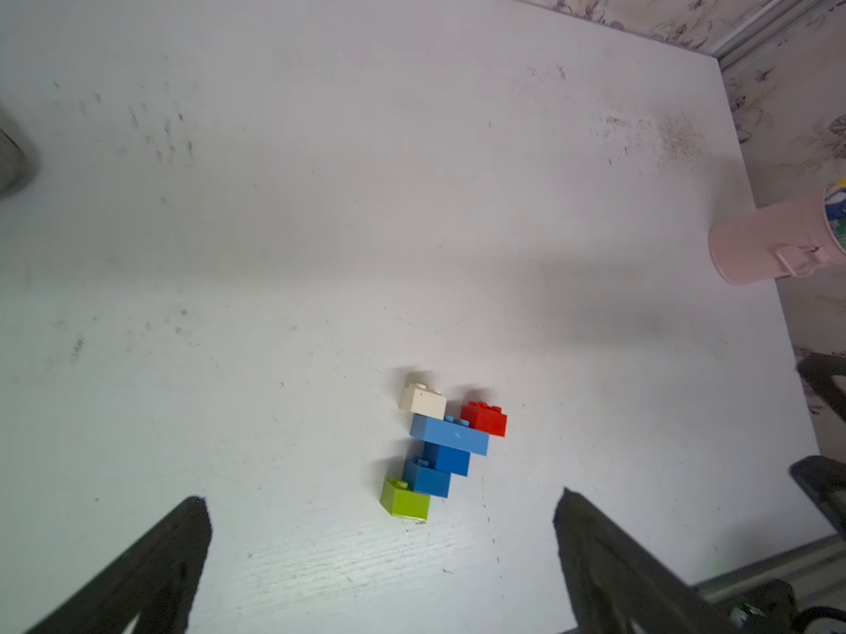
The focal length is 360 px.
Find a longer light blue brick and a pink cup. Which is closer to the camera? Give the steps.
Longer light blue brick: at (446, 432), depth ≈ 30.8 cm
Pink cup: at (777, 243), depth ≈ 44.5 cm
Compare the depths: 30.8 < 44.5
Closer to the camera: longer light blue brick
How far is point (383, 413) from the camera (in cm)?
32.7
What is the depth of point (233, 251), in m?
0.315
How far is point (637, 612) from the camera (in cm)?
6.7
